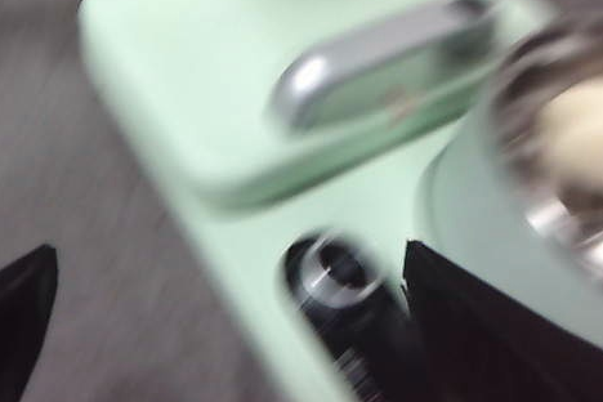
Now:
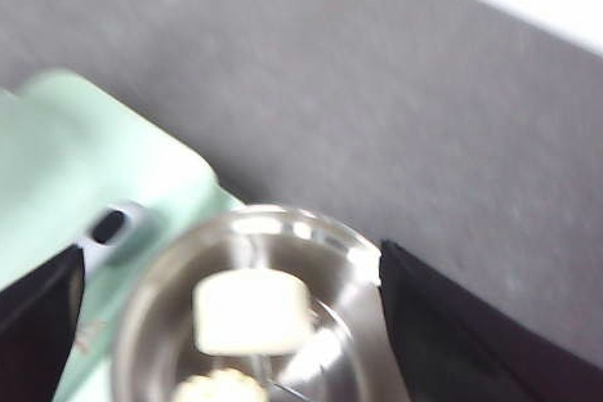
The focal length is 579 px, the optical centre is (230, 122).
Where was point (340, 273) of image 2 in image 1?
out of view
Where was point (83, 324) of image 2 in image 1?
[409, 93]
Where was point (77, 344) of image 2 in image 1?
[400, 109]
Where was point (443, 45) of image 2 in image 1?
out of view
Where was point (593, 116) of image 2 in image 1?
out of view
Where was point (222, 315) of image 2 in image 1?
[599, 116]
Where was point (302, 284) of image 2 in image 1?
out of view
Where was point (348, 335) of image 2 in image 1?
out of view
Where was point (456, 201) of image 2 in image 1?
out of view
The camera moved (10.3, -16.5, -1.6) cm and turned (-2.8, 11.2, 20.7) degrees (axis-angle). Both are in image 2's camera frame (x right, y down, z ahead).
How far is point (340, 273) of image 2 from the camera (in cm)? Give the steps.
In image 1: out of view, so can't triangulate
Estimated depth ≈ 30.2 cm
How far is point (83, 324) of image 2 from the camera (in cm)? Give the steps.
In image 1: (409, 93)
Lens distortion: small
Without the rotation = (409, 93) rotated by (2.8, -11.2, -20.7) degrees = (268, 27)
Parallax in y = 27 − 324 = -297 px
Pixels from centre = 27 − 122 = -95 px
Depth = (focal length × move down − pixels from centre × move ahead) ÷ parallax = (579 × (-16.5) − (-95) × (-1.6)) ÷ (-297) = (-9553.5 − 152) ÷ (-297) = -9705.5 ÷ (-297) = 32.7 cm
